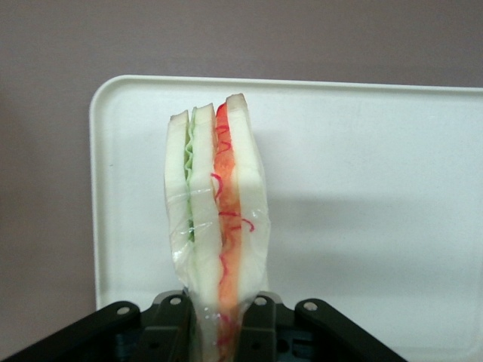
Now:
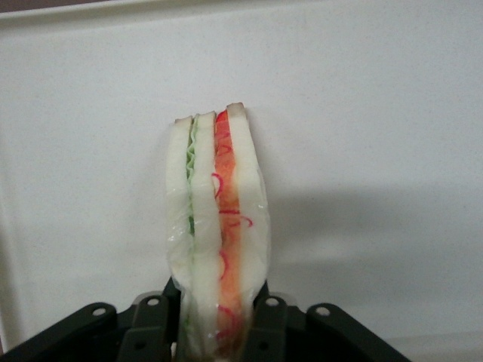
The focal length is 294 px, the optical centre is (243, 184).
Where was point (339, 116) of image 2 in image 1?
[373, 181]
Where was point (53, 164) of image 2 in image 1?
[154, 187]
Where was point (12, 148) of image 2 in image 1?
[124, 170]
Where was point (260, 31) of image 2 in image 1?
[326, 112]
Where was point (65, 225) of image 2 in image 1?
[155, 233]
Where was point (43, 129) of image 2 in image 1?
[150, 159]
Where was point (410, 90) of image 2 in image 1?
[426, 170]
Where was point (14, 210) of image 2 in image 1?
[118, 216]
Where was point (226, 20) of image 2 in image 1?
[302, 100]
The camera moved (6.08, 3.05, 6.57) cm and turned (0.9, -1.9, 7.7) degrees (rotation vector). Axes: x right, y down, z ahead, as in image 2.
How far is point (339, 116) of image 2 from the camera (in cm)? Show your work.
Match in image 1: (373, 181)
Lens distortion: small
Corrected for the turn = (373, 181) rotated by (-0.9, 1.9, -7.7) degrees = (383, 167)
Parallax in y = 167 - 116 = 51 px
Pixels from centre = 167 - 184 = -17 px
Depth = (focal length × move down - pixels from centre × move ahead) / parallax = (294 × 3.05 - (-17) × 6.57) / 51 = (896.7 - (-111.69)) / 51 = 1008.39 / 51 = 19.8 cm
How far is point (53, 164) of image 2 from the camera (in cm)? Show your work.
Match in image 1: (154, 187)
Lens distortion: small
Corrected for the turn = (154, 187) rotated by (-0.9, 1.9, -7.7) degrees = (166, 203)
Parallax in x = 166 - 53 = 113 px
Pixels from centre = 166 - 243 = -77 px
Depth = (focal length × move right - pixels from centre × move ahead) / parallax = (294 × 6.08 - (-77) × 6.57) / 113 = (1787.52 - (-505.89)) / 113 = 2293.41 / 113 = 20.3 cm
